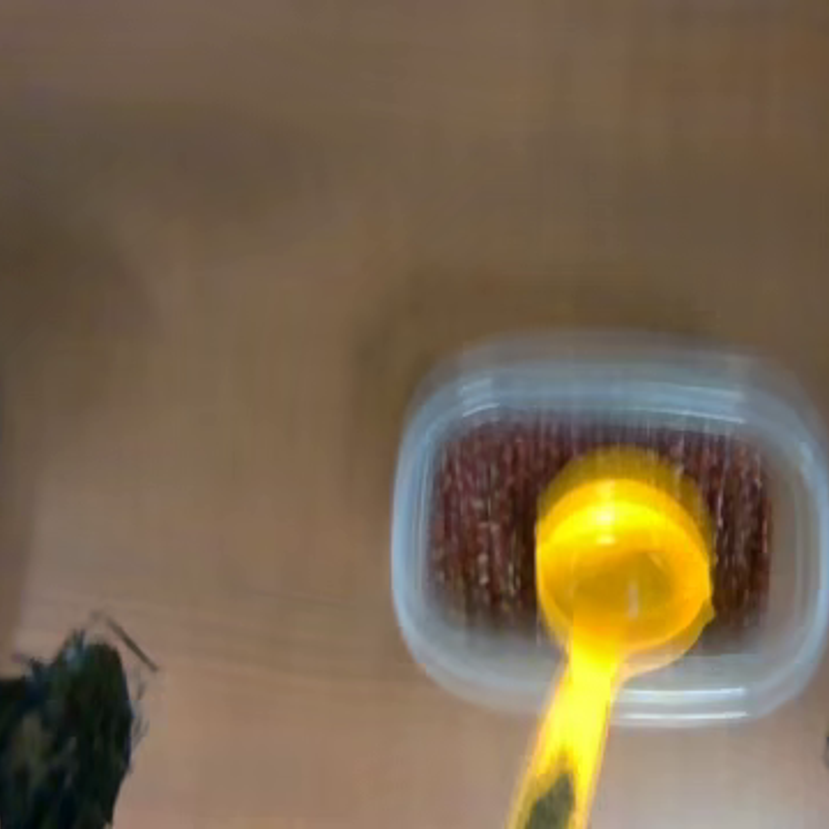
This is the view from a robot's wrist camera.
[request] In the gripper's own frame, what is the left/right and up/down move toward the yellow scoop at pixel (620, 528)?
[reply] Right 4.6 cm and down 8.4 cm.
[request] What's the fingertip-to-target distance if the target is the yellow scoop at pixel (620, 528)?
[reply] 19.1 cm.
